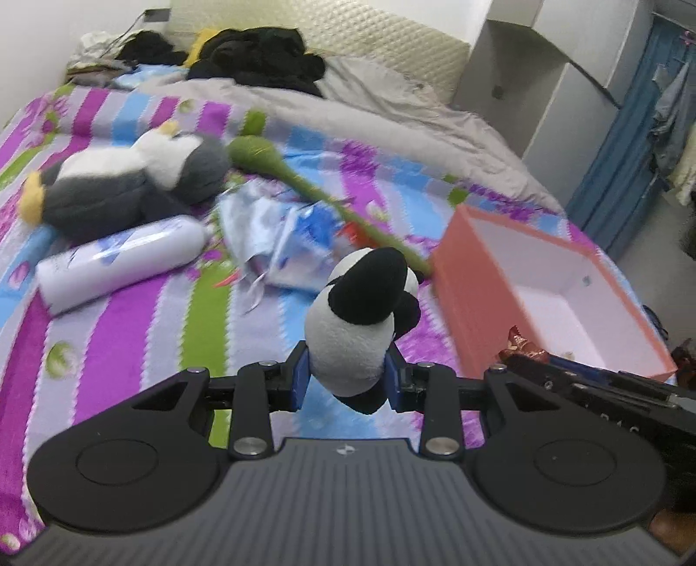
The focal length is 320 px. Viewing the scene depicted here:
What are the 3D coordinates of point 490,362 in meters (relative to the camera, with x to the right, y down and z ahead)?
(0.152, 0.094, 0.315)

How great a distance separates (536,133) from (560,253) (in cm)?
165.3

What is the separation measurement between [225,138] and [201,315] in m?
0.44

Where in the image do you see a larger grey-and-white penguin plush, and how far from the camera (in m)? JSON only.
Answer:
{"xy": [131, 174], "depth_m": 0.330}

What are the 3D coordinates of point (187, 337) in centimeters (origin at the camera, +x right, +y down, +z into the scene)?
(-15.8, 6.3, 29.0)

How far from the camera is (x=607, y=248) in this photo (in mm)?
1841

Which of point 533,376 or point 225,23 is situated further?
point 225,23

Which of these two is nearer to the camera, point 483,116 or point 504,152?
point 504,152

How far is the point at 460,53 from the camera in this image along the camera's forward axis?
1.66 meters

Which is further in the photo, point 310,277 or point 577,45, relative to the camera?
point 577,45

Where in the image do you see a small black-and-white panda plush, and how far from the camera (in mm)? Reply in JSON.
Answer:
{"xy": [359, 314], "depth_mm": 131}

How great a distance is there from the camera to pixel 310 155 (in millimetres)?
631

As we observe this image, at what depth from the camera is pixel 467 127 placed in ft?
3.78

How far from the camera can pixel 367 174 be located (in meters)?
0.67

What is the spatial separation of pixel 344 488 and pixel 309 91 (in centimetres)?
104.4

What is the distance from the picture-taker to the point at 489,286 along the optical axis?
341 millimetres

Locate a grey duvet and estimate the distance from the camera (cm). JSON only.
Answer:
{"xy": [392, 100], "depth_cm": 99.6}

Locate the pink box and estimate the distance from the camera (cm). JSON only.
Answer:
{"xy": [544, 288], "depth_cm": 55.9}

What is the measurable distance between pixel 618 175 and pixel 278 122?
8.053 feet

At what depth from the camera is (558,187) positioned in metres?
2.02

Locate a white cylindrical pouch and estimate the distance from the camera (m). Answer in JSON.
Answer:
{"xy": [122, 261], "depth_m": 0.289}

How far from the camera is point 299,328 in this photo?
0.34 m

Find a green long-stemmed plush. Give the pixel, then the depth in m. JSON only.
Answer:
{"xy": [279, 168], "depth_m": 0.555}
